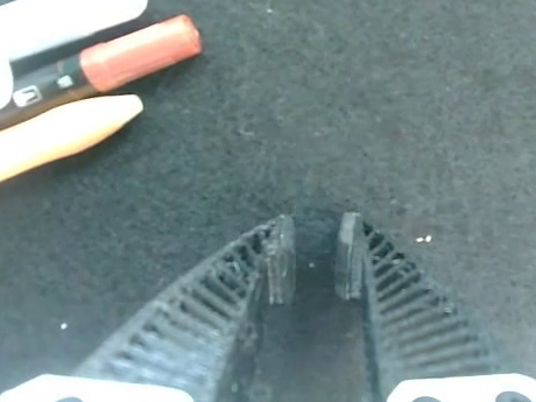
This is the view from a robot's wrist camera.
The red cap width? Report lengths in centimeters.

about 1.1 cm

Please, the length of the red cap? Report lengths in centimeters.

about 3.0 cm

